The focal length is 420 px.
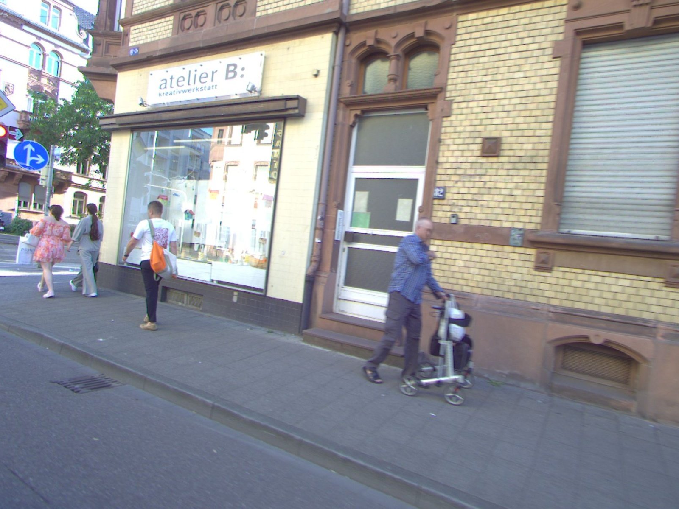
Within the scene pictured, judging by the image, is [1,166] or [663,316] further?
[1,166]

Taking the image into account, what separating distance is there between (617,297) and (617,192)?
3.70 feet

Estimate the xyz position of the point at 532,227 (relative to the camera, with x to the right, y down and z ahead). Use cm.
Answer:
(225, -31, 482)

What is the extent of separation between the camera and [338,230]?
20.7 ft

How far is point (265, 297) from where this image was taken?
6.63 metres

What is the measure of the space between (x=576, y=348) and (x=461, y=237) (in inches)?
70.3

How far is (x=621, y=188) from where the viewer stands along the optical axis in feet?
14.9

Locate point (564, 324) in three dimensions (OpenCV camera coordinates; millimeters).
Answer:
(2463, 738, 4483)

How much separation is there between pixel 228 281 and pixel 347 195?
8.31 feet

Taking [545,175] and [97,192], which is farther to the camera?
[97,192]

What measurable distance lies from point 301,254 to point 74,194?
42950 mm

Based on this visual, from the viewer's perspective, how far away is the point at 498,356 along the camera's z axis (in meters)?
4.84

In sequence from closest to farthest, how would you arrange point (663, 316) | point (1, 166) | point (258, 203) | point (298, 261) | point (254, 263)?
point (663, 316) < point (298, 261) < point (254, 263) < point (258, 203) < point (1, 166)

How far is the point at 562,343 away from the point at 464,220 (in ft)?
5.84

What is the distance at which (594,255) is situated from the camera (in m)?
4.47

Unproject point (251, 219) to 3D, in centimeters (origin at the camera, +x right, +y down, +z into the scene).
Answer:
(-164, -62, 784)

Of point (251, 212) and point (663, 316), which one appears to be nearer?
point (663, 316)

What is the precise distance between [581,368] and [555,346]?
370mm

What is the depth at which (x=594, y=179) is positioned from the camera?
4665mm

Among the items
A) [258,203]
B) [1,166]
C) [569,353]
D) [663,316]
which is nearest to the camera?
[663,316]

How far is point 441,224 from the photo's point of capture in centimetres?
541

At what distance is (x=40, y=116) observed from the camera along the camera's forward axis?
33.3 metres

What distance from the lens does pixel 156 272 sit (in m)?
5.87
